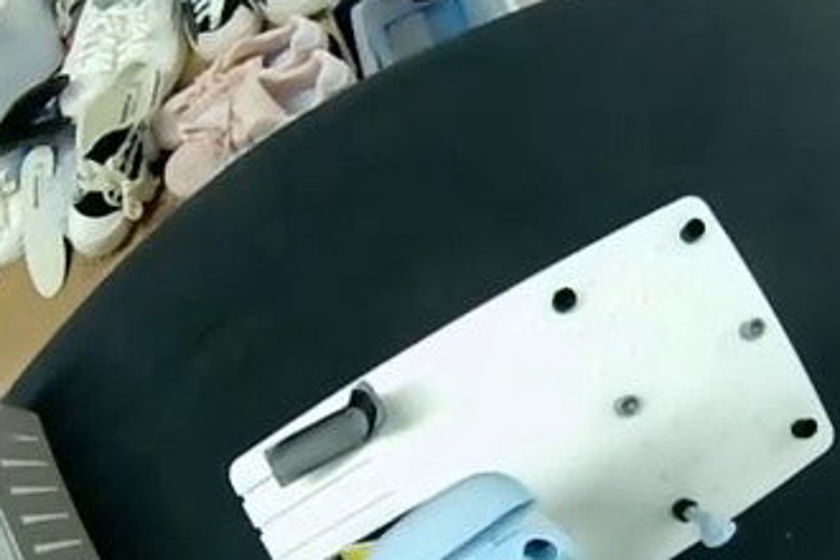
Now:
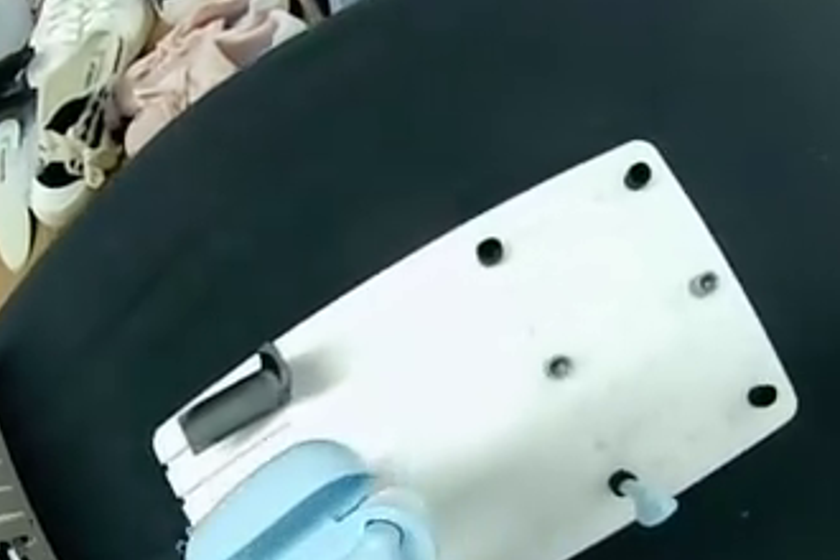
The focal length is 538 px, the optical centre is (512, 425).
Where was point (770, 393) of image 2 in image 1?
[810, 425]
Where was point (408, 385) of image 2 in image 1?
[489, 423]
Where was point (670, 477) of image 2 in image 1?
[727, 502]
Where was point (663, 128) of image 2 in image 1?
[710, 183]
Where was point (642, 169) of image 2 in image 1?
[696, 224]
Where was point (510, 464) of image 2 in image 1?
[584, 495]
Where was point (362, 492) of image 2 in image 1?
[522, 517]
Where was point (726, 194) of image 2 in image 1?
[768, 244]
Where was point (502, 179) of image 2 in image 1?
[566, 231]
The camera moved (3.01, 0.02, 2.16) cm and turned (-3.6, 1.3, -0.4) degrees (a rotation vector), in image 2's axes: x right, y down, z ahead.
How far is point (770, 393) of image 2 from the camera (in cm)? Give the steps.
Match in image 1: (810, 425)
Lens distortion: too large to triangulate
Depth ≈ 23.3 cm
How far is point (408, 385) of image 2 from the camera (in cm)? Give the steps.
Match in image 1: (489, 423)
Lens distortion: small
Without the rotation = (489, 423) rotated by (3.6, -1.3, 0.4) degrees = (477, 389)
Shift in x = 477 - 408 = 69 px
Pixels from centre = 477 - 512 = -35 px
Depth = (focal length × move right - pixels from centre × move ahead) / shift = (538 × 3.01 - (-35) × 2.16) / 69 = (1619.38 - (-75.6)) / 69 = 1694.98 / 69 = 24.6 cm
